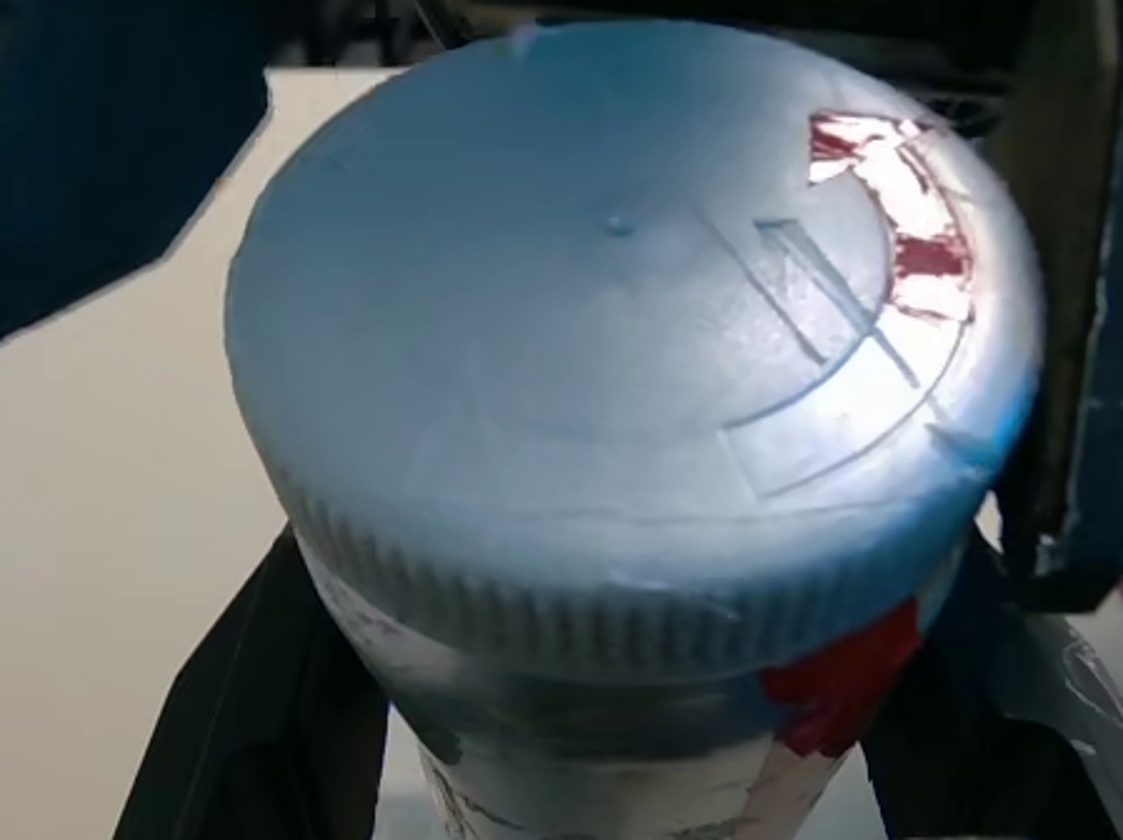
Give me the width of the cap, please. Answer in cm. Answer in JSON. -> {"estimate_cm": 5.4}
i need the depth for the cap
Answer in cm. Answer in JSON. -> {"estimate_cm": 6.4}
